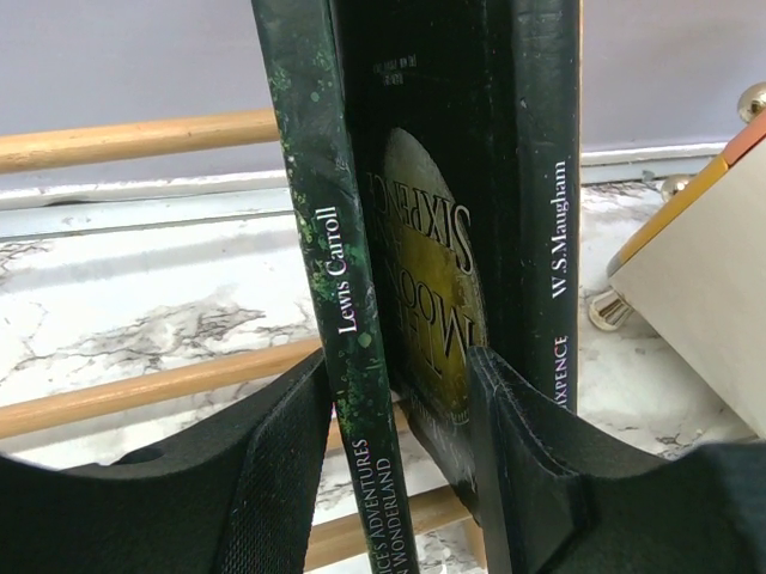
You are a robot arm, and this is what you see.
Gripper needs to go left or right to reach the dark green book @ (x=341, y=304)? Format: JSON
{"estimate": "left"}
